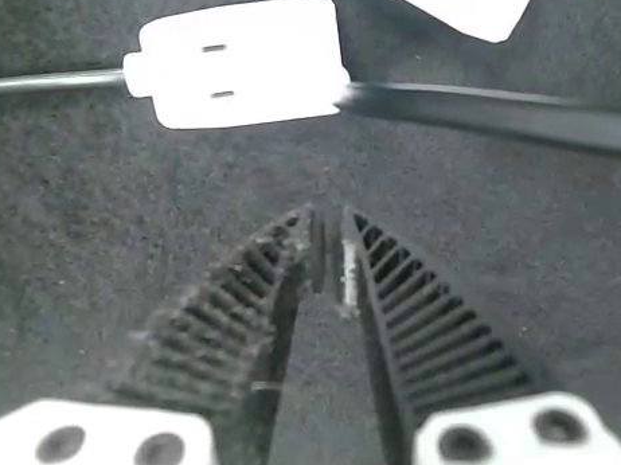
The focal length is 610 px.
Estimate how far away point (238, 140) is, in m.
0.18
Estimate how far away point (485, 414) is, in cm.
7.7
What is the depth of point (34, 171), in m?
0.18
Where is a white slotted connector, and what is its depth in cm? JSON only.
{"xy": [239, 63], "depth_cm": 15.1}
